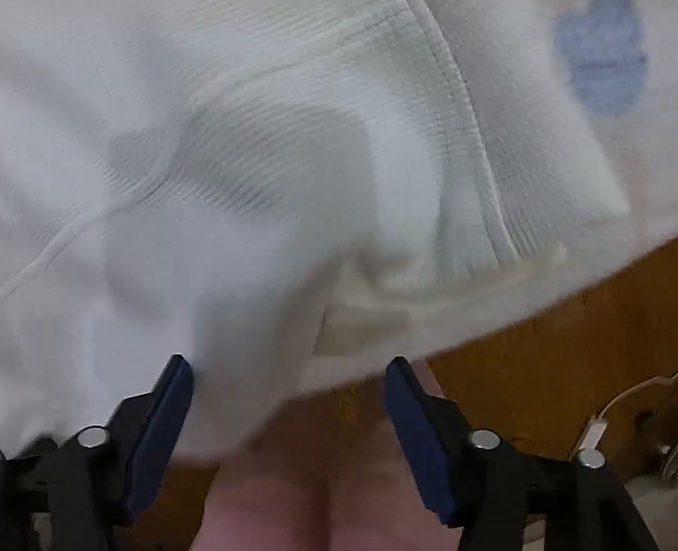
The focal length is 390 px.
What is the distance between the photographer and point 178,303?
0.405 feet

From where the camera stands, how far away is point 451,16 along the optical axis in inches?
3.65

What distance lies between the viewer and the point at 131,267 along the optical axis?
122mm

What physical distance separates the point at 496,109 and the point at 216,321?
112 millimetres

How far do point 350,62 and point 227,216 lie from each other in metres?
0.060

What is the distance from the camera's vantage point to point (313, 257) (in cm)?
11.3

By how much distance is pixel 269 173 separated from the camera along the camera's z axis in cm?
10.5

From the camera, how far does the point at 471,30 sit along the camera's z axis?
93mm

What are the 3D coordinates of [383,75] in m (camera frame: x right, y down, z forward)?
(0.015, -0.059, 0.106)

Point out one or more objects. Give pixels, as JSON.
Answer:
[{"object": "pale printed sheet", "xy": [599, 52]}]

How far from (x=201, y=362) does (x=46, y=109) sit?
0.128 meters

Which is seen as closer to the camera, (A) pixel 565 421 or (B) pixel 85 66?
(B) pixel 85 66

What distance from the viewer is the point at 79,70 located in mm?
116

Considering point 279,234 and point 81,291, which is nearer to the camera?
point 279,234

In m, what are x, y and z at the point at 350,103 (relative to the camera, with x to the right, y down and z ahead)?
(0.005, -0.051, 0.109)

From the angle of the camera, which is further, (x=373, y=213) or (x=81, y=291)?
(x=81, y=291)

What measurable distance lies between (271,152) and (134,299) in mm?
76

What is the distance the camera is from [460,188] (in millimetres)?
117
